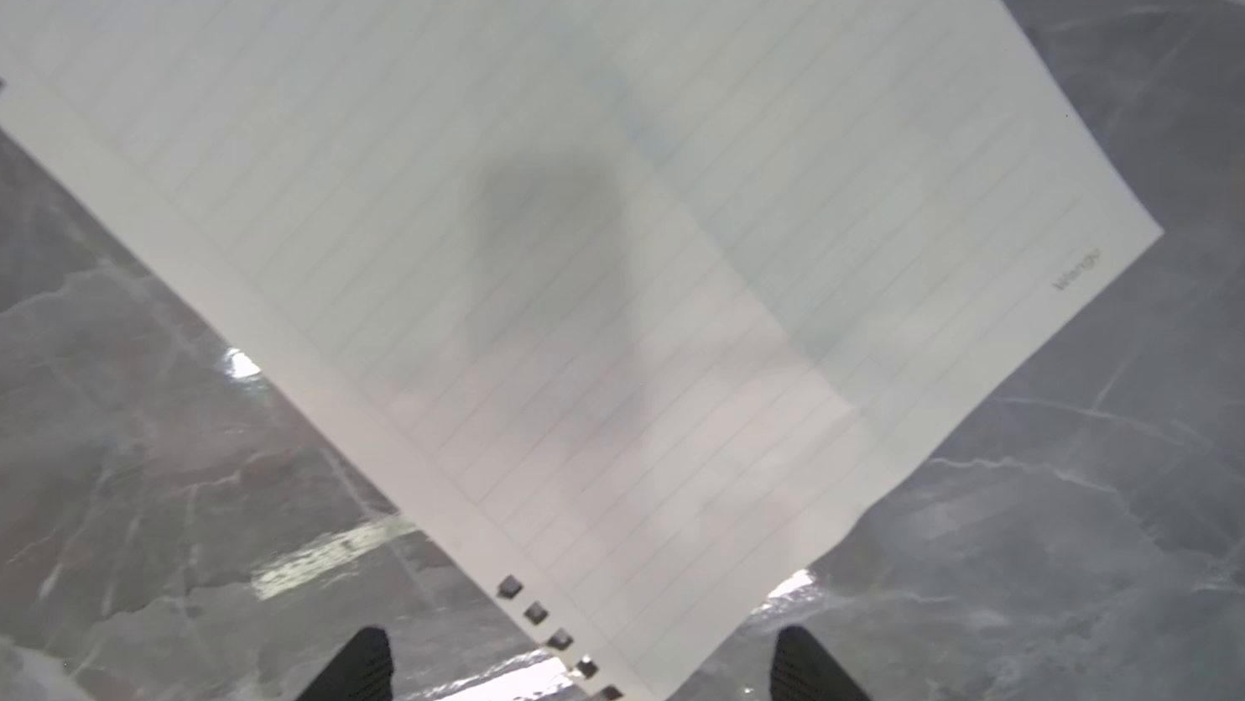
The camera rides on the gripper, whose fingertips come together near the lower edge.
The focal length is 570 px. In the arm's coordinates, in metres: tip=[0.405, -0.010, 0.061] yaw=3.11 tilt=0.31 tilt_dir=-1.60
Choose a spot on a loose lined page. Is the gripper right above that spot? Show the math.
Loose lined page: at (491, 149)
Where the gripper would land: (588, 516)
Gap right in the picture ~ -0.024 m
Gap up in the picture ~ 0.085 m
Picture right, in the arm's axes = (cos(yaw), sin(yaw)) = (cos(3.11), sin(3.11)) = (-1.000, 0.032)
Picture up, in the arm's axes = (-sin(yaw), cos(yaw)) = (-0.032, -1.000)
Move = gap right * picture right + gap up * picture up = -0.024 * (-1.000, 0.032) + 0.085 * (-0.032, -1.000) = (0.021, -0.086) m
New position = tip + move = (0.405, -0.010) + (0.021, -0.086) = (0.426, -0.096) m
Distance to move = sqrt(0.021**2 + (-0.086)**2) = 0.089 m
Lined up (within 0.02 m)? 0.089 >= 0.02, so no
